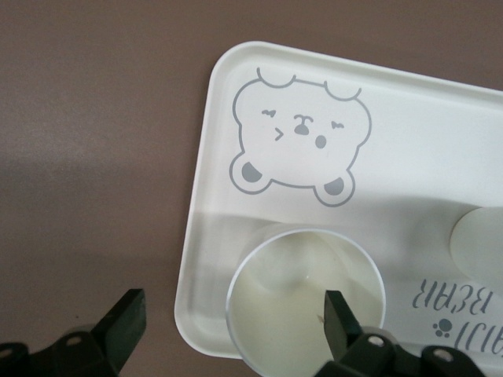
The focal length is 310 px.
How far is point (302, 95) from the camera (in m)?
0.22
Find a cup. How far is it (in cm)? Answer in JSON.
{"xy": [292, 262], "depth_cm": 22.6}
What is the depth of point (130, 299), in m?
0.14
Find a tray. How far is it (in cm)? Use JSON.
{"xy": [378, 155], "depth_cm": 22.8}
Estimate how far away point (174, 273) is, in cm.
22.2
